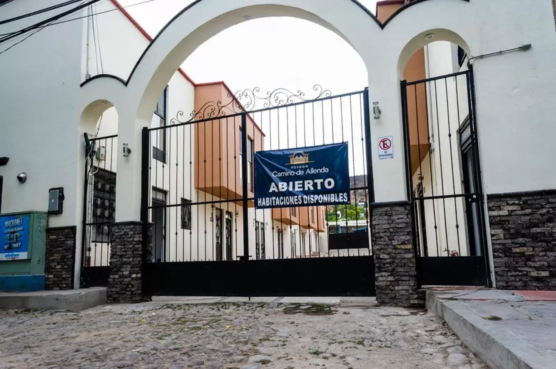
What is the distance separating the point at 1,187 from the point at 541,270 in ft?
32.5

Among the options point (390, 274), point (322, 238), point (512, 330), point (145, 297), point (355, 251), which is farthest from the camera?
point (322, 238)

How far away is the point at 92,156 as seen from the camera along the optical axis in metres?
8.62

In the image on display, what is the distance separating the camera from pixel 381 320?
5086 mm

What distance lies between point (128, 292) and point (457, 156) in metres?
6.68

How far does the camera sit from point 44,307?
7.20 metres

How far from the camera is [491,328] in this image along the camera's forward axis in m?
3.17

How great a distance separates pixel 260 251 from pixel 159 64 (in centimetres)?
1181

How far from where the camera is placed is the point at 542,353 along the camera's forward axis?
2424 mm

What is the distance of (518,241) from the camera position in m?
5.43

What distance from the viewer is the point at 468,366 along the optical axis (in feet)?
10.4

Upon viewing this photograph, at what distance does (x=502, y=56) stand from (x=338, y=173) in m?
2.80

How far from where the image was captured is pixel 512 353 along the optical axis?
2.48 meters

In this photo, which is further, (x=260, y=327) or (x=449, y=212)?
(x=449, y=212)

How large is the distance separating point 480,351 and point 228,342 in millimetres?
2329

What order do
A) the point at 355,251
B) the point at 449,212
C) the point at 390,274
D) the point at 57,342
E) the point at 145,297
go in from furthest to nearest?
the point at 355,251
the point at 449,212
the point at 145,297
the point at 390,274
the point at 57,342

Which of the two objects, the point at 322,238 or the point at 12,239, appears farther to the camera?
the point at 322,238

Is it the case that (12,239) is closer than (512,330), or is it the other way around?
(512,330)

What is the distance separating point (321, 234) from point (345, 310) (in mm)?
30084

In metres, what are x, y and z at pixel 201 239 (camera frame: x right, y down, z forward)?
(-2.55, 1.84, 14.33)

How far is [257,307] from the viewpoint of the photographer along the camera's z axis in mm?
6598

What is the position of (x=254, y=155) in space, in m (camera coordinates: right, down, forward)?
(-0.40, -0.50, 7.42)

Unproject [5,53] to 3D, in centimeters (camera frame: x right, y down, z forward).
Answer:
(-609, -293, 959)
